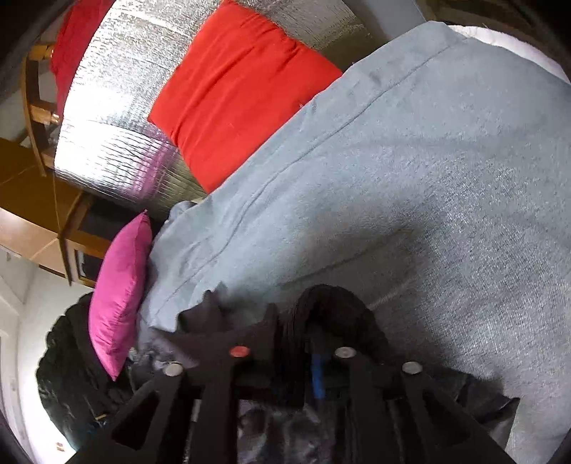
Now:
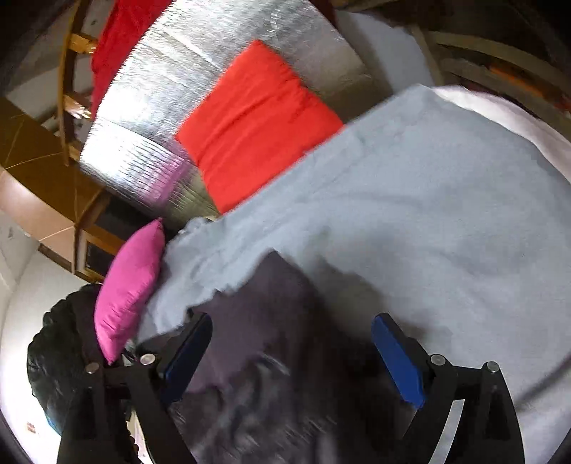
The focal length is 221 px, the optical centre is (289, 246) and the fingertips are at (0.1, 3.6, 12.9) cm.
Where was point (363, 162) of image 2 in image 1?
[379, 101]
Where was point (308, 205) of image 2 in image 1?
[309, 163]
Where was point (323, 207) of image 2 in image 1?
[329, 162]
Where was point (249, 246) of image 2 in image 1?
[242, 226]
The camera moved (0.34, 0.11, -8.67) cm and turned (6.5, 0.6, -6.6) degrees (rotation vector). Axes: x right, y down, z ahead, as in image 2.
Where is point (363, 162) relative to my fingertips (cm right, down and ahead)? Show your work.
Match in image 1: (379, 101)
Lens distortion: too large to triangulate
Depth ≈ 27.1 cm
Right of the camera ≈ 10.0 cm
Down from the camera ≈ -11.4 cm
From the fingertips = (right, down, depth) - fingertips = (10.0, -11.4, 27.1) - (0.1, 3.6, 12.9) = (9.9, -15.0, 14.2) cm
Between the fingers? no
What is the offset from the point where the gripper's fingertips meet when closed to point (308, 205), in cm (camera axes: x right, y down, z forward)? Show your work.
Match in image 1: (309, 163)
Lens distortion: too large to triangulate
Depth ≈ 30.8 cm
Right of the camera ≈ 2.6 cm
Down from the camera ≈ -5.9 cm
From the fingertips = (right, down, depth) - fingertips = (2.6, -5.9, 30.8) - (0.1, 3.6, 12.9) = (2.5, -9.5, 17.9) cm
Between the fingers? no
